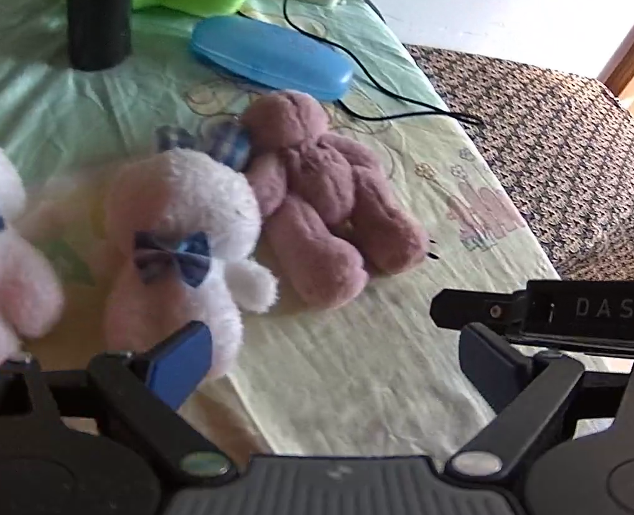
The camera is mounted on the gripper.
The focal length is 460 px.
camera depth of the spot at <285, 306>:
0.278 metres
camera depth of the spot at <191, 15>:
0.426 metres
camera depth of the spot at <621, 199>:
0.725 metres
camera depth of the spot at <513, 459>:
0.062 metres
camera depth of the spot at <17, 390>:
0.079 metres
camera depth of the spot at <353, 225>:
0.294 metres
